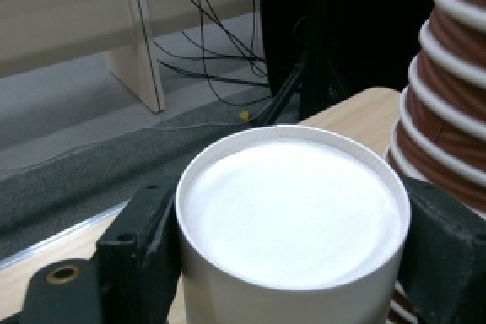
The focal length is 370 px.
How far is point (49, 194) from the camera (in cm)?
120.6
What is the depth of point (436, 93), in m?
0.118
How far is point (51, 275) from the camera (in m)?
0.065
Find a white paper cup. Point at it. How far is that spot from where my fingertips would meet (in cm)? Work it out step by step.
Where the fingertips would meet: at (287, 200), depth ~ 11.4 cm
White paper cup: at (292, 206), depth ~ 8.6 cm
Forward = object depth - fingertip depth = 8.6 - 11.4 = -2.8 cm
Right of the fingertips ~ -0.1 cm
Down from the fingertips ~ 0.0 cm
Distance = sqrt(forward**2 + right**2 + down**2) = sqrt((-2.8)**2 + (-0.1)**2 + 0.0**2) = 2.8 cm
